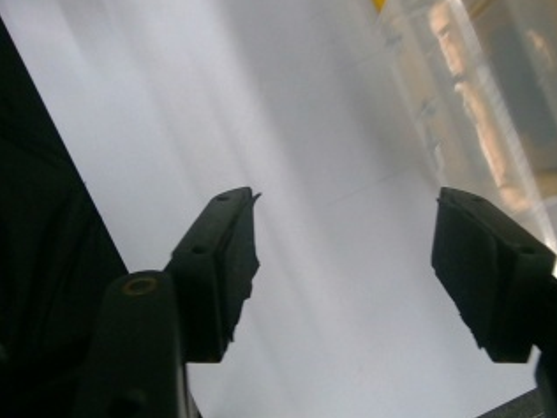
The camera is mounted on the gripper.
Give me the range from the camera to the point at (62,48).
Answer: 0.39 metres.
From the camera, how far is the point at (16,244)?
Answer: Somewhere near 0.45 metres.
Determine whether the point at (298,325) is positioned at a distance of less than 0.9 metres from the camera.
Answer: Yes
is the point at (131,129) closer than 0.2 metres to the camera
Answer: No
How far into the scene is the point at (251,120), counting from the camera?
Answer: I'd say 0.39 metres.
